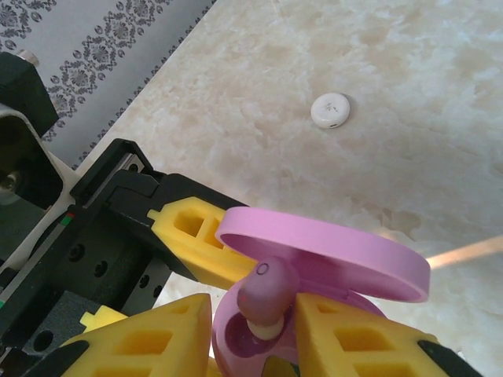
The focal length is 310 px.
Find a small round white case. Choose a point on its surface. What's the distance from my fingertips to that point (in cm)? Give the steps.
Where the fingertips would meet: pixel (253, 308), depth ≈ 9.3 cm
Small round white case: pixel (330, 111), depth ≈ 39.1 cm
Forward = object depth - fingertip depth = 39.1 - 9.3 = 29.8 cm
Right of the fingertips ≈ 9.9 cm
Down from the fingertips ≈ -13.8 cm
Straight-line distance = √(forward² + right² + down²) = √(29.8² + 9.9² + (-13.8)²) = 34.3 cm
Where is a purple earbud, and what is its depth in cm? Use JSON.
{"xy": [267, 294], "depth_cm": 8.6}
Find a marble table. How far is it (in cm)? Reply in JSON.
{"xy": [409, 71], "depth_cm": 39.4}
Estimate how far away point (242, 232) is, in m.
0.08
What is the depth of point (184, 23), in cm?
67.0
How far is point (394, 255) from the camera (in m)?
0.08
